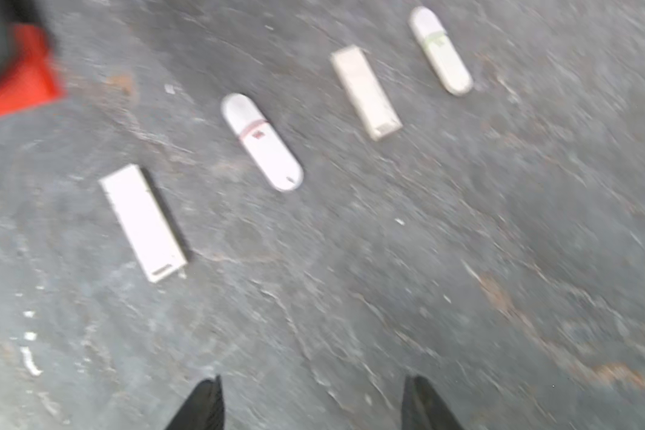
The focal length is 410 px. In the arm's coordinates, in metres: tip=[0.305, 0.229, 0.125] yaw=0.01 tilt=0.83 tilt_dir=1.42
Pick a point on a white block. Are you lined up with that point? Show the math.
White block: pixel (161, 259)
Where the gripper would land if lowered vertically: (274, 358)
Gap right in the picture: about -0.058 m
Gap up in the picture: about 0.043 m
Picture right, in the arm's axes = (cos(yaw), sin(yaw)) = (cos(0.01), sin(0.01)) = (1.000, 0.010)
Picture up, in the arm's axes = (-sin(yaw), cos(yaw)) = (-0.010, 1.000)
Move = gap right * picture right + gap up * picture up = -0.058 * (1.000, 0.010) + 0.043 * (-0.010, 1.000) = (-0.058, 0.042) m
New position = tip + move = (0.305, 0.229) + (-0.058, 0.042) = (0.247, 0.271) m
Length of the move = sqrt((-0.058)^2 + 0.042^2) = 0.072 m
Lined up (within 0.02 m)? 0.072 >= 0.02, so no
